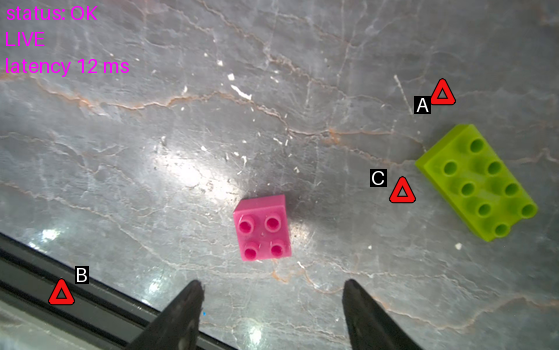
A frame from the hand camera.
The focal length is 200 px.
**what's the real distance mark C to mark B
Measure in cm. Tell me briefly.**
Roughly 27.1 cm in a straight line.

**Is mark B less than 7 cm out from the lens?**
no

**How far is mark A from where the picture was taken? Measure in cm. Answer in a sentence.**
Its depth is about 11.2 cm.

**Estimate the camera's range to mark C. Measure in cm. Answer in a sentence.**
Mark C sits about 12.6 cm away.

